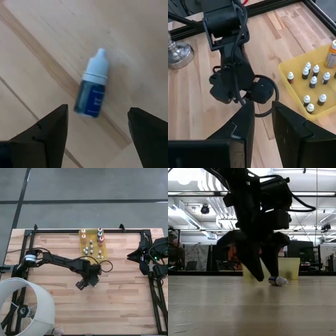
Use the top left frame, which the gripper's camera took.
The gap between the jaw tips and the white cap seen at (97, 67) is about 1.3 in.
